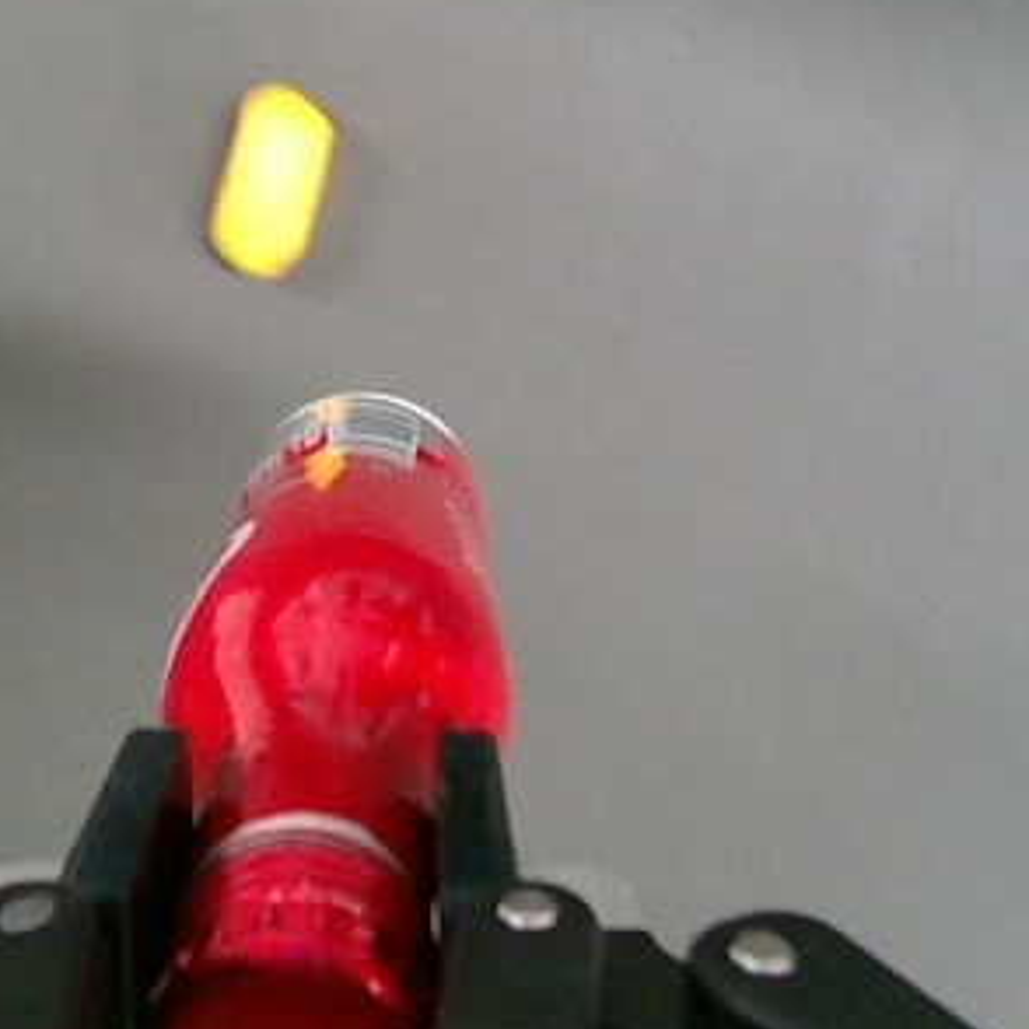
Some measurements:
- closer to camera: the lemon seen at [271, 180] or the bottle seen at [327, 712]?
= bottle
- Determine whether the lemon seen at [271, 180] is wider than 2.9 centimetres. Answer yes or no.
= Yes
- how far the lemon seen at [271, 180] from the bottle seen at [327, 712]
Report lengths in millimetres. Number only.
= 440
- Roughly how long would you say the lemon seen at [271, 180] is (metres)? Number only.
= 0.083
